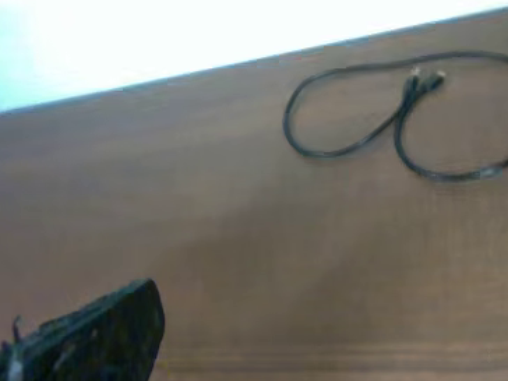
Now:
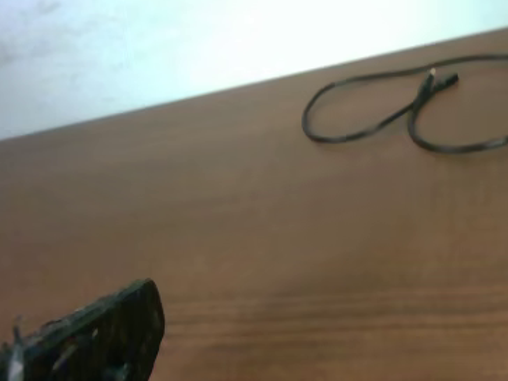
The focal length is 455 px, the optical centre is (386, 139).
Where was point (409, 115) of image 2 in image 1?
[395, 125]
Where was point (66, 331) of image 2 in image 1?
on the gripper
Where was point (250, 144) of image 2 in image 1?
[232, 150]
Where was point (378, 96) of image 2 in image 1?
[362, 97]
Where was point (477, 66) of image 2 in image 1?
[463, 64]
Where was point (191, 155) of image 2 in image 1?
[171, 161]
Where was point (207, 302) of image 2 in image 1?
[213, 347]
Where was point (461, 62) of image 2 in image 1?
[446, 58]
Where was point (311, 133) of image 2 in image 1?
[296, 142]
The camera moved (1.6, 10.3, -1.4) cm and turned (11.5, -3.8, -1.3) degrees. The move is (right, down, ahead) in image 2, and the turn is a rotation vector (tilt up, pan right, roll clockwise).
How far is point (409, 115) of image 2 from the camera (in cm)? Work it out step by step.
Match in image 1: (395, 125)
Lens distortion: small
Corrected for the turn = (395, 125) rotated by (-11.5, 3.8, 1.3) degrees = (425, 218)
Shift in y = 218 - 115 = 103 px
Pixels from centre = 218 - 139 = 79 px
Depth = (focal length · move down - pixels from centre · move ahead) / shift = (455 · 10.3 - 79 · (-1.4)) / 103 = (4686.5 - (-110.6)) / 103 = 4797.1 / 103 = 46.6 cm
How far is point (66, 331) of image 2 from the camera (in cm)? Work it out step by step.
Match in image 1: it moves with the camera, so can't triangulate
Estimated depth ≈ 6.8 cm
